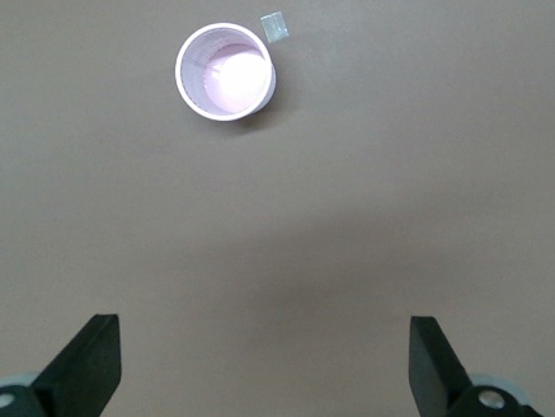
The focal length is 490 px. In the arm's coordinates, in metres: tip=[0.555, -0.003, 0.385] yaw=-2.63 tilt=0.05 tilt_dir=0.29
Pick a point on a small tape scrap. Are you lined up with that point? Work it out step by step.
Small tape scrap: pixel (274, 27)
Spot straight below the gripper: (304, 170)
Gap right in the picture: about -0.031 m
Gap up in the picture: about 0.160 m
Picture right, in the arm's axes = (cos(yaw), sin(yaw)) = (cos(-2.63), sin(-2.63)) = (-0.872, -0.490)
Picture up, in the arm's axes = (-sin(yaw), cos(yaw)) = (0.490, -0.872)
Move = gap right * picture right + gap up * picture up = -0.031 * (-0.872, -0.490) + 0.160 * (0.490, -0.872) = (0.105, -0.124) m
Goal = tip + move = (0.555, -0.003) + (0.105, -0.124) = (0.660, -0.127) m
Distance to move = sqrt(0.105^2 + (-0.124)^2) = 0.162 m
Lined up (within 0.02 m)? 0.162 >= 0.02, so no
